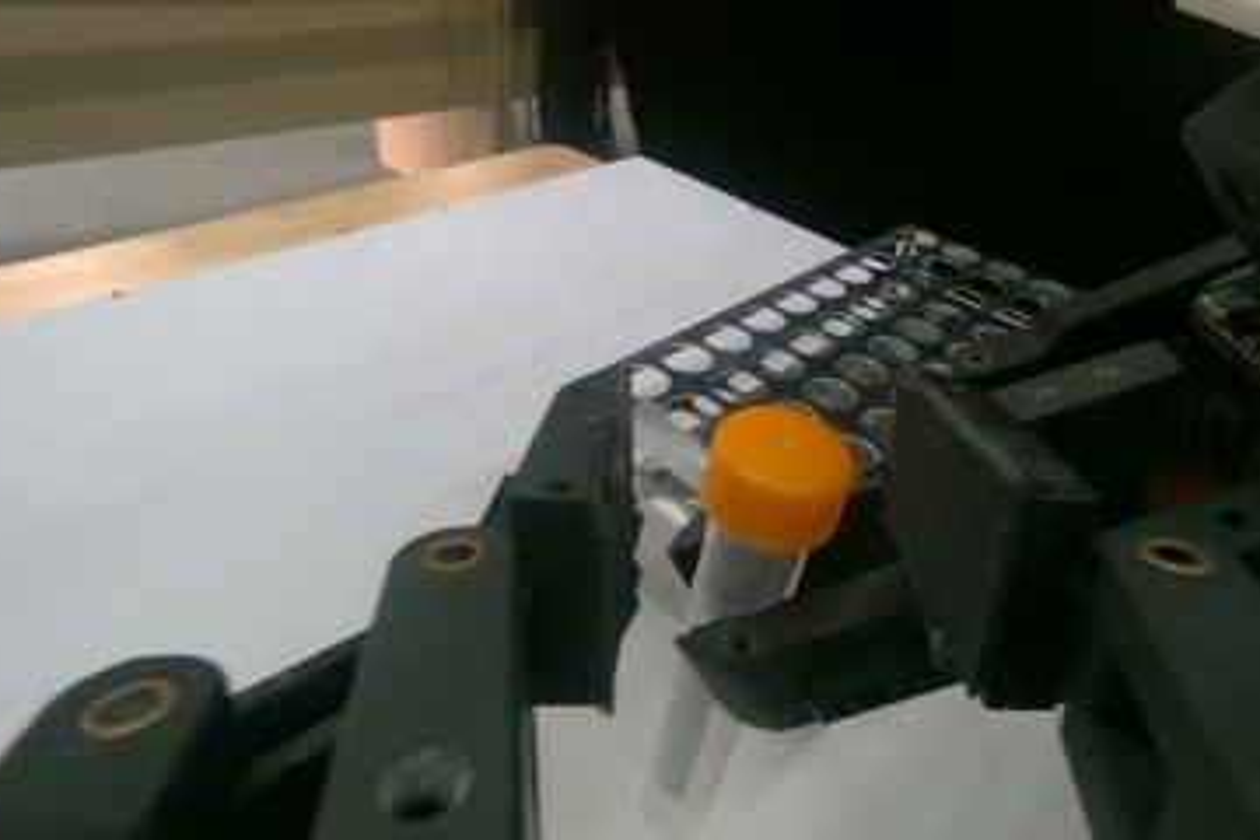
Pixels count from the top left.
Width-wise, the orange cap at x=782, y=463 comes in at 0.020 m.
The depth of the orange cap at x=782, y=463 is 0.104 m.
